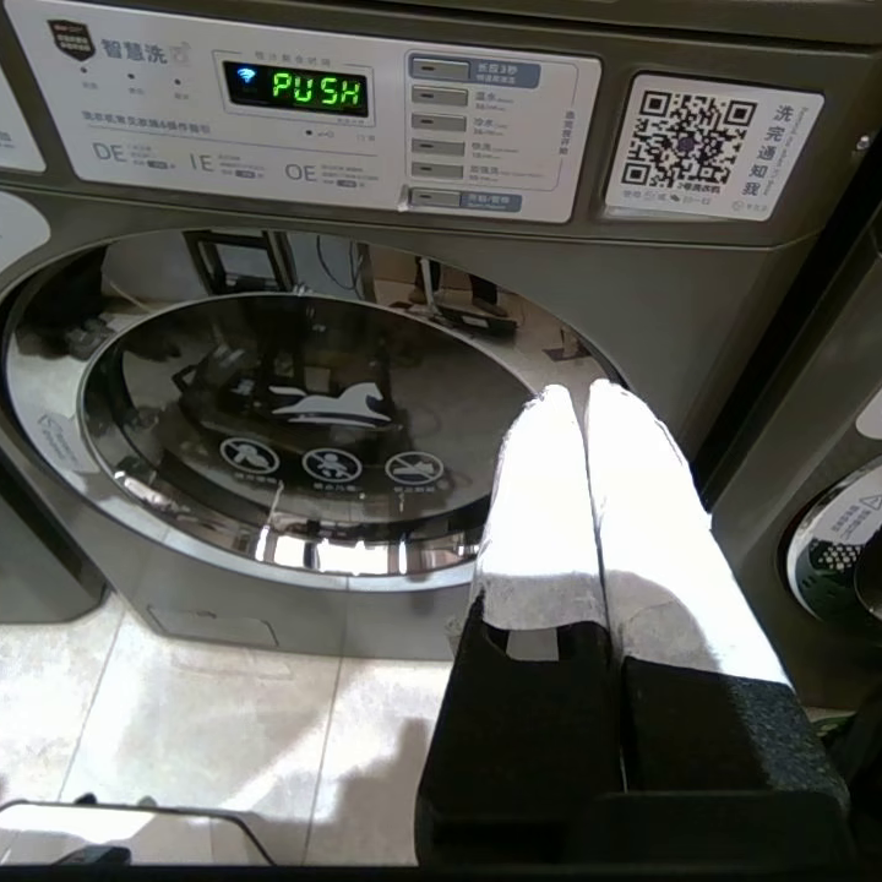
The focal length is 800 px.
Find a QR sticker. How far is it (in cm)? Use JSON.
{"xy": [689, 130], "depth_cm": 42.6}
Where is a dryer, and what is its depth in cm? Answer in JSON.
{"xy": [150, 222], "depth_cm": 47.8}
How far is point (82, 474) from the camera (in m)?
0.75
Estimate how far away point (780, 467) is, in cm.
70.3
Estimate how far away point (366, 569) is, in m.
0.90
